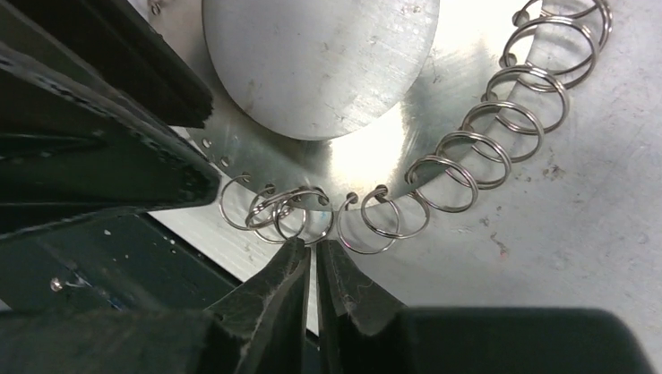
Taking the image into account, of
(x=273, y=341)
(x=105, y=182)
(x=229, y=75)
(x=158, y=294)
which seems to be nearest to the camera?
(x=273, y=341)

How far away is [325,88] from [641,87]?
0.302 feet

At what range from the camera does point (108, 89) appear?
0.082 meters

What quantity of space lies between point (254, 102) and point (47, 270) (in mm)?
187

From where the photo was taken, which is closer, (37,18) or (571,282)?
(37,18)

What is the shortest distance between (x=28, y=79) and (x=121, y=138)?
2.2 cm

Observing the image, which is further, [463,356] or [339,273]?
[339,273]

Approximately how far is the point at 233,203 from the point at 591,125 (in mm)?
132

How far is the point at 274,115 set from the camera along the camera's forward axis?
150 mm

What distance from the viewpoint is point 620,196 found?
0.114 metres

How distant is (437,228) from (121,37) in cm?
11.5

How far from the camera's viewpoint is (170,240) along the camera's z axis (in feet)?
0.615

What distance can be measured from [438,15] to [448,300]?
3.80 inches

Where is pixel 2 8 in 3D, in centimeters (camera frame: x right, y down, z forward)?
(-5.6, -3.1, 6.5)

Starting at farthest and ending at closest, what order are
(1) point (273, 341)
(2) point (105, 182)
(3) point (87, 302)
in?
(3) point (87, 302) > (2) point (105, 182) > (1) point (273, 341)

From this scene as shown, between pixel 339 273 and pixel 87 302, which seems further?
pixel 87 302

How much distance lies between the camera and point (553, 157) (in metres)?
0.118

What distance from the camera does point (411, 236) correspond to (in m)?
0.141

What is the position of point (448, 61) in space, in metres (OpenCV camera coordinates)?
(0.036, -0.039, 0.123)

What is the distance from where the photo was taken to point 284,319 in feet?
0.283

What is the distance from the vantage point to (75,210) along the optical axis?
0.095 m

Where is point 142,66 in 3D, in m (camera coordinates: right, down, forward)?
(-0.056, -0.036, 0.115)

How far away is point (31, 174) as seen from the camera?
0.284 feet
